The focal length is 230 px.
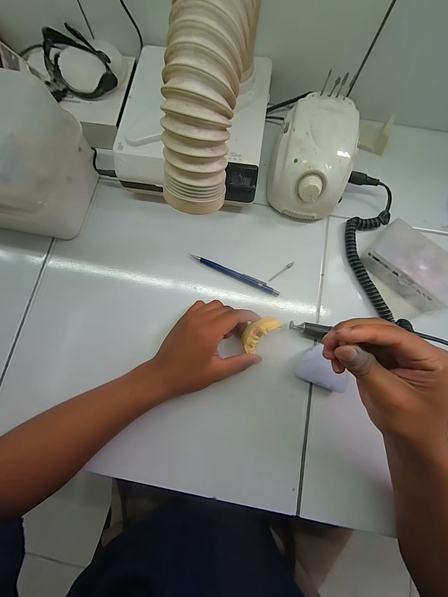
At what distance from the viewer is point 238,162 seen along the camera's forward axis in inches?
11.33

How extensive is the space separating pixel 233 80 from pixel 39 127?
0.784 ft

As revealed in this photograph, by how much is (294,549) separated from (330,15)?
0.83 metres

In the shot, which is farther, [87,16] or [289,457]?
[87,16]

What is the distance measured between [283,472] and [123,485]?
334 mm

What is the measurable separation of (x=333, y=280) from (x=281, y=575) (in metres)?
0.49

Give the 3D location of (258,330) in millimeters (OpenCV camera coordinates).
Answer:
(41, 39, 274)

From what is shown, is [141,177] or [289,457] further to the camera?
[141,177]

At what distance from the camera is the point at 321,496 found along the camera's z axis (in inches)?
10.69

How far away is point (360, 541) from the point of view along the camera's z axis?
0.43 metres

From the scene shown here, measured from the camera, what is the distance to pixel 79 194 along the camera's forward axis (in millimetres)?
320

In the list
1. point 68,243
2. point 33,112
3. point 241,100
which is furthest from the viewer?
point 68,243

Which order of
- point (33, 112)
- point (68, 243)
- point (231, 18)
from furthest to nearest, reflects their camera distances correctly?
point (68, 243) → point (33, 112) → point (231, 18)

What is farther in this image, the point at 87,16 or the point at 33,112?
the point at 87,16

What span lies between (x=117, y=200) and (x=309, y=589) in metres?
0.72

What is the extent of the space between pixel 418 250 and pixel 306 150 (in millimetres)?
196

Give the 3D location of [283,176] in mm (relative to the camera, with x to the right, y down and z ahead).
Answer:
(79, -164, 304)

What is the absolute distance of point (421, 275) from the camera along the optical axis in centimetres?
28.9

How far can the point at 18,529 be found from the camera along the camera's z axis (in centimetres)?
23.3

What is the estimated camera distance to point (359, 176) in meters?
0.33

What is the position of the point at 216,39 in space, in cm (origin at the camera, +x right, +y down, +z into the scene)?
(-0.5, -17.2, 15.0)

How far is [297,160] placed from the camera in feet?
0.94

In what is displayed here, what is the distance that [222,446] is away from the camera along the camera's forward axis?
28.9 centimetres
